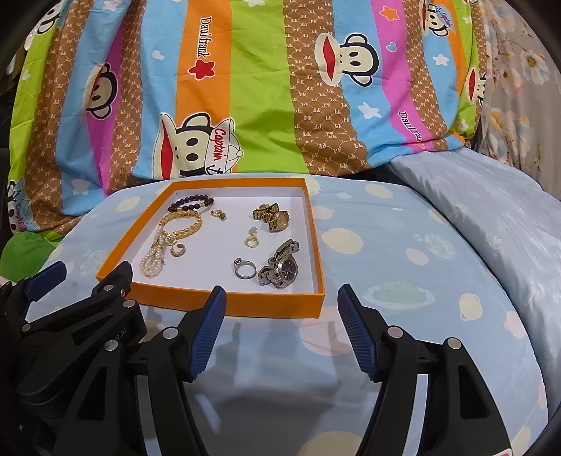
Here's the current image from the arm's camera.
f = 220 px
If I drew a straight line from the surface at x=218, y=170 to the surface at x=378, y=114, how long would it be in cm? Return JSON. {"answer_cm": 42.5}
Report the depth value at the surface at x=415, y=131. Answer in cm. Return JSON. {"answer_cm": 46.1}
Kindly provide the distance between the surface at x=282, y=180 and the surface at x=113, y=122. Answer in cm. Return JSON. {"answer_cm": 54.5}
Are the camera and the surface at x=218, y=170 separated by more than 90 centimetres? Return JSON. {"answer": false}
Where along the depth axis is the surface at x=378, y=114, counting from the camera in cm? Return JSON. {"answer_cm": 46.1}
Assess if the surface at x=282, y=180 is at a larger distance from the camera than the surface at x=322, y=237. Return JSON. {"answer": true}
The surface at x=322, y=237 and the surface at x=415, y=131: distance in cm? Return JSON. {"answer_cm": 48.1}
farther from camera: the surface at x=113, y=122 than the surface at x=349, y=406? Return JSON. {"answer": true}
